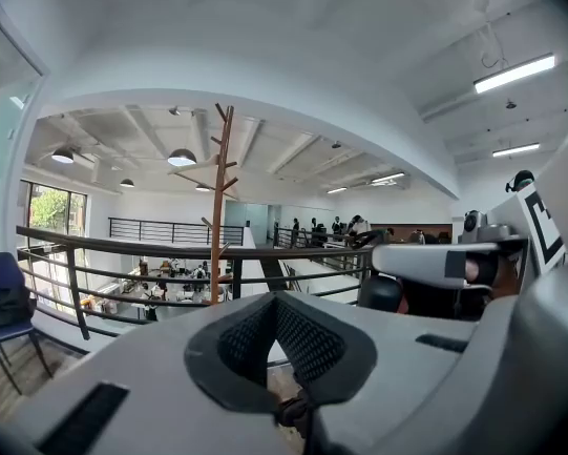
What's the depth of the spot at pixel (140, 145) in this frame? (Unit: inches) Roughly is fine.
128in
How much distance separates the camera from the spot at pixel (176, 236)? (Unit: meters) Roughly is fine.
5.70m
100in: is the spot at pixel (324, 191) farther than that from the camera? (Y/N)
Y
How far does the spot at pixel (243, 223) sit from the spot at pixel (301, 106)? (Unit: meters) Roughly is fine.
5.77m
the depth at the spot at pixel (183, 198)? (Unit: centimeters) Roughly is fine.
569cm
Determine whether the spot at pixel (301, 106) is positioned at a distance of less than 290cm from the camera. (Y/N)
Y
